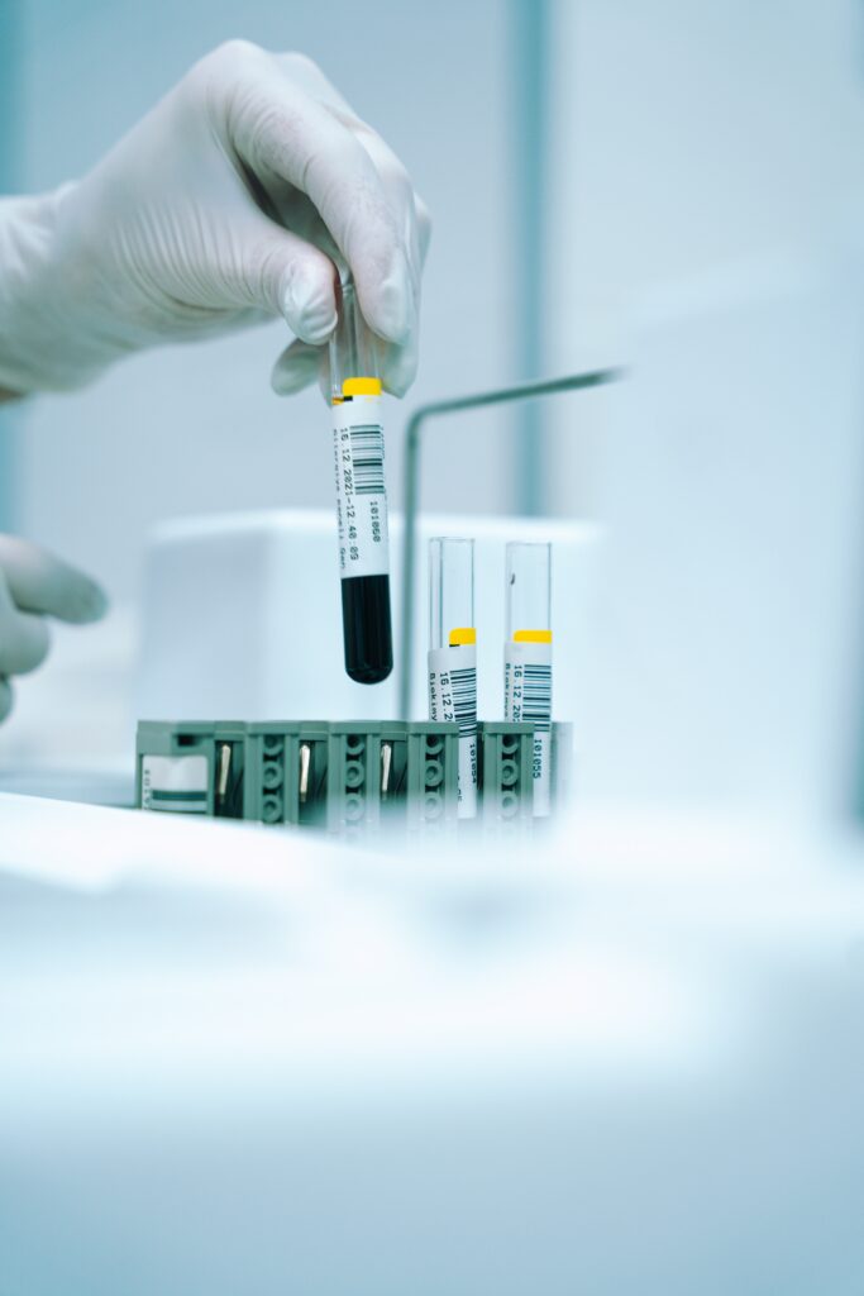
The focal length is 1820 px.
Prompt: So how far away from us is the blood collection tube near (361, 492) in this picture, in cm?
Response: Somewhere near 43.9 cm.

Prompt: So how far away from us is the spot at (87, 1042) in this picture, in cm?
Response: Somewhere near 32.1 cm.

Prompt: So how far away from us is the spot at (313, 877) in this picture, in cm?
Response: Somewhere near 31.0 cm.

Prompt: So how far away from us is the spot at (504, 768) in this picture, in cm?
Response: Somewhere near 42.3 cm.

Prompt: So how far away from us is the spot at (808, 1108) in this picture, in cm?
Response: Somewhere near 28.7 cm.

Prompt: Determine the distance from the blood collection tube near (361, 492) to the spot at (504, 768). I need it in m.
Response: 0.076 m

